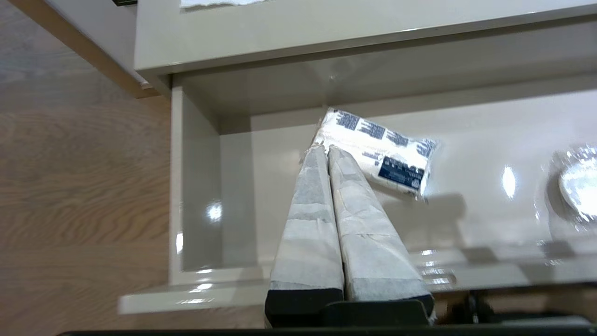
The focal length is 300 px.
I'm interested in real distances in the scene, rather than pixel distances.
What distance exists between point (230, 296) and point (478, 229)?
40.7 cm

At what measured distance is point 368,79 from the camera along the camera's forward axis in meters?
0.465

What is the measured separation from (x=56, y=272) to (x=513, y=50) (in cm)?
135.2

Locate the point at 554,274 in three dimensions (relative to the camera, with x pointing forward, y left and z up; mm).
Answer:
(275, -235, -93)

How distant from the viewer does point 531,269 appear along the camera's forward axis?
279 millimetres

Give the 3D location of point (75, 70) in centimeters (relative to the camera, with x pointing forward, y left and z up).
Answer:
(119.5, 87.8, 40.6)

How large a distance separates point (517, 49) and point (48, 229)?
1379 millimetres

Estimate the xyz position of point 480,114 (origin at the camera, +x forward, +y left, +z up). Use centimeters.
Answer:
(53.4, -32.4, 10.4)

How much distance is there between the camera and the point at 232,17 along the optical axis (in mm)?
380

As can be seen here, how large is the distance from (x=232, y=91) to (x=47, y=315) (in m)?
1.049

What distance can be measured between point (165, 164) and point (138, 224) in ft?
0.709

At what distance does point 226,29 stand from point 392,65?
0.230 metres

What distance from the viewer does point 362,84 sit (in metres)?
0.482

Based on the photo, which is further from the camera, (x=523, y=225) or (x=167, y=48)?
(x=523, y=225)

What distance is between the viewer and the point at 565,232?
1.513 ft

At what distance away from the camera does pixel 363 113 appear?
1.823 feet

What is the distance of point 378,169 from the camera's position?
0.478 meters

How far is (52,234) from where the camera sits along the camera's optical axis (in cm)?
104.3

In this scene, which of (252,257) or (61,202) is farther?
(61,202)

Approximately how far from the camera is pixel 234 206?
54.1 centimetres

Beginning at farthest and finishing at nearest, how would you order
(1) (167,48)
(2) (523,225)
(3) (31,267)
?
(3) (31,267) → (2) (523,225) → (1) (167,48)

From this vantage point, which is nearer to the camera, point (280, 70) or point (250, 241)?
point (280, 70)

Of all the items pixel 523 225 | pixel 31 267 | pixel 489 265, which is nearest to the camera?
pixel 489 265
